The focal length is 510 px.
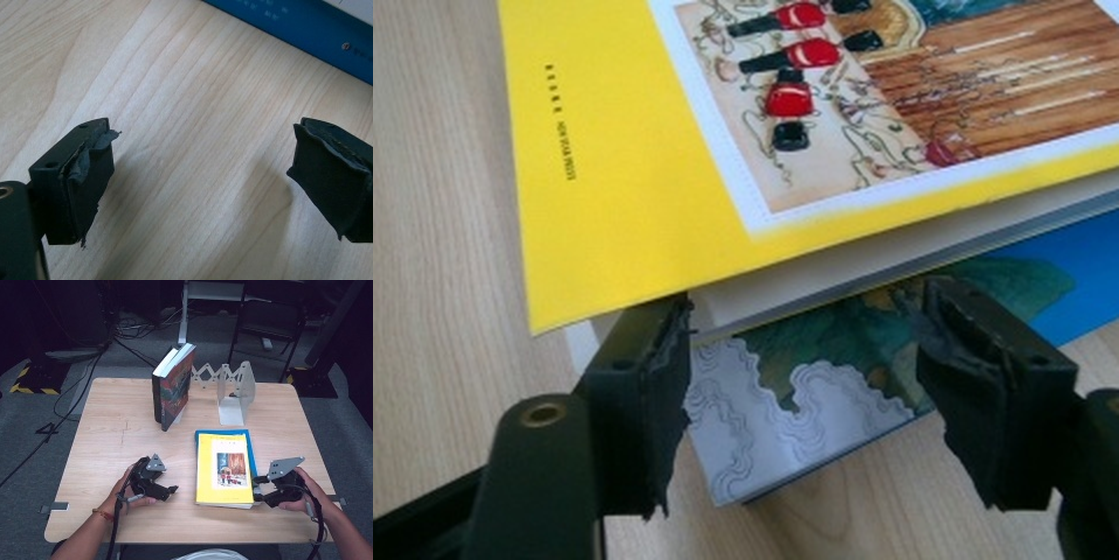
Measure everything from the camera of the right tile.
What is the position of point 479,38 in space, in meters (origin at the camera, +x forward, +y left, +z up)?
(0.201, 0.105, 0.095)

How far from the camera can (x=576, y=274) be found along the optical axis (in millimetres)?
88

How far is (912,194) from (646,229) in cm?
5.8

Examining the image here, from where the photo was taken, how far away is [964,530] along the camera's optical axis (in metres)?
0.132

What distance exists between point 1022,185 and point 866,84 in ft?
0.148

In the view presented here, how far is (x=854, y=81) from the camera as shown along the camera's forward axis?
12.8cm

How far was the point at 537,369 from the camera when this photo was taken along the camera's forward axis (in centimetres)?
15.2

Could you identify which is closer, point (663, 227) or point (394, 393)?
point (663, 227)

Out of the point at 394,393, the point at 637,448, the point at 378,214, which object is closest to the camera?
the point at 637,448

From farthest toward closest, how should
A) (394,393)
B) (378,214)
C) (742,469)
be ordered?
(378,214) → (394,393) → (742,469)

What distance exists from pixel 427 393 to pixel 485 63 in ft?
0.410

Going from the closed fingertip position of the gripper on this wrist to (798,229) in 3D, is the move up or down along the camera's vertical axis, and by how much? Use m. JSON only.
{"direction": "up", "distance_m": 0.019}

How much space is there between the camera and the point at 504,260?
16.6cm

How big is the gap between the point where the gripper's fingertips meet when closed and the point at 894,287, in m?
0.025

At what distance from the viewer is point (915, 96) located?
0.124 metres

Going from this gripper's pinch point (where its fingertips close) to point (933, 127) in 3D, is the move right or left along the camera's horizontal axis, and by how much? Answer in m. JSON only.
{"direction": "right", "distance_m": 0.033}

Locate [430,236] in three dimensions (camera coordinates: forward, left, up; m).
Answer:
(0.170, 0.105, 0.014)

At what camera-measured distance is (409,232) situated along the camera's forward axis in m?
0.171

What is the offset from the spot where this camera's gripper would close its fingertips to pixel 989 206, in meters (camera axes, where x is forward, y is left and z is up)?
(0.000, -0.043, 0.025)

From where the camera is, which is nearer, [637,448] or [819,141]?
[637,448]

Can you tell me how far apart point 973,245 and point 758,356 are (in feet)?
0.180

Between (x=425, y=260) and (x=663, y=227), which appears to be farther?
(x=425, y=260)

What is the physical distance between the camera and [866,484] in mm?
137

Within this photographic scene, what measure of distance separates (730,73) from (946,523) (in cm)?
13.2

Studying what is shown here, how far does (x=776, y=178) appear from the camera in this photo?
114 mm

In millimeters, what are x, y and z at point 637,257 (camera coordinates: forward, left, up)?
(93, 20, 4)
